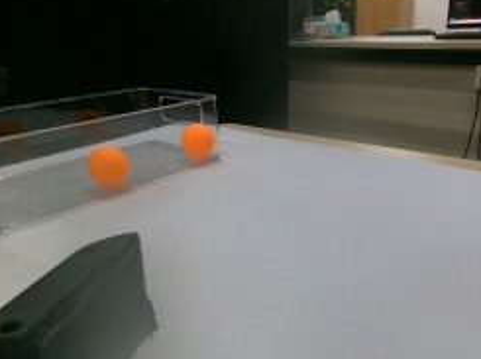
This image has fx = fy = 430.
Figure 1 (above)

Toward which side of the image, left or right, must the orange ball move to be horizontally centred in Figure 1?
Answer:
right
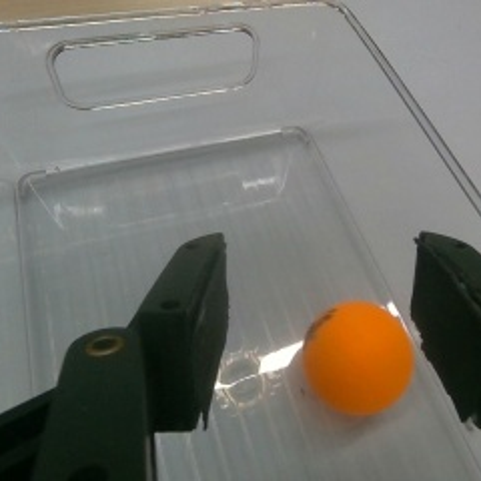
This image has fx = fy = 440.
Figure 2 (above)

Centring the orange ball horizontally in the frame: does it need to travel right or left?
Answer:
left
